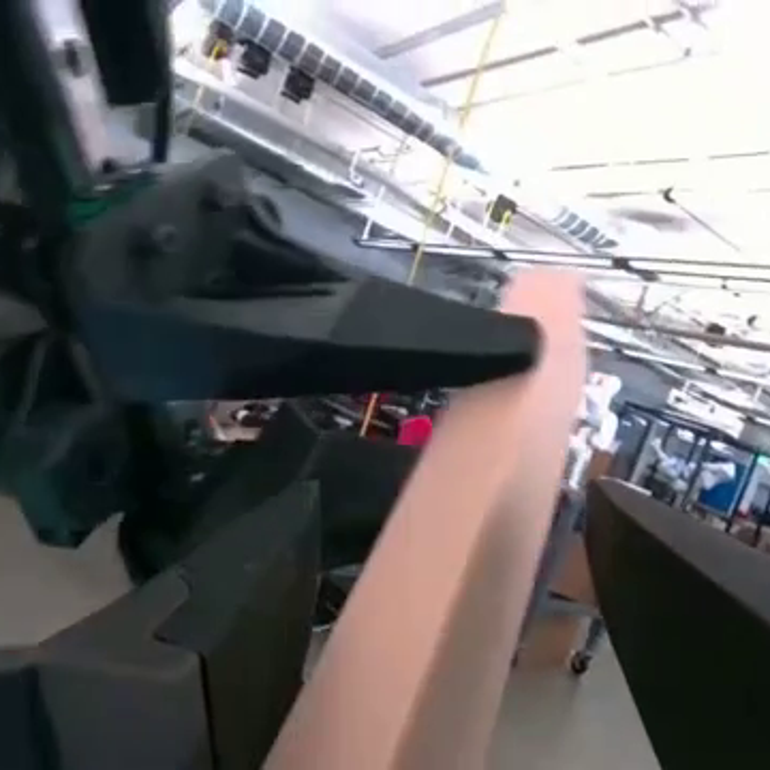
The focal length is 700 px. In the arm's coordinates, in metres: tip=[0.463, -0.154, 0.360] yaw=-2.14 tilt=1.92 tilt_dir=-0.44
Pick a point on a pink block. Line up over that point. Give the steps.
Pink block: pixel (478, 514)
Going straight down, the gripper lands at: (451, 506)
Offset right in the picture ~ 0.002 m
Offset up in the picture ~ -0.013 m
Picture right, in the arm's axes = (cos(yaw), sin(yaw)) = (cos(-2.14), sin(-2.14)) = (-0.539, -0.842)
Picture up, in the arm's axes = (-sin(yaw), cos(yaw)) = (0.842, -0.539)
Move = offset right * picture right + offset up * picture up = 0.002 * (-0.539, -0.842) + (-0.013) * (0.842, -0.539) = (-0.012, 0.005) m
Goal = tip + move = (0.463, -0.154) + (-0.012, 0.005) = (0.451, -0.149) m
Distance to move = sqrt((-0.012)**2 + 0.005**2) = 0.013 m
Lined up to begin with (within 0.02 m)? 0.013 < 0.02, so yes
